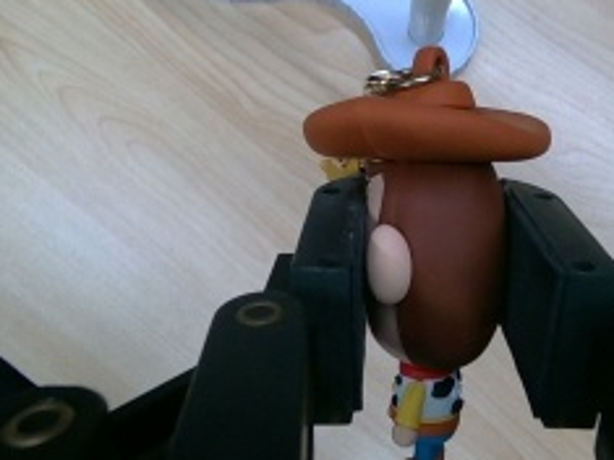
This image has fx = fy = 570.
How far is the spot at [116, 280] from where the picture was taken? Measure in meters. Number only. 0.341
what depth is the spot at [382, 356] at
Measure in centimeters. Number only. 32.1
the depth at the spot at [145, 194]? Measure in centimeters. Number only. 33.9
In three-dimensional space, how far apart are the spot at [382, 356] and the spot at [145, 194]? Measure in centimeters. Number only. 16.4
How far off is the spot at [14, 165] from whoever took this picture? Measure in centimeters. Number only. 34.9
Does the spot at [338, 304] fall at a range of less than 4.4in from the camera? Yes.
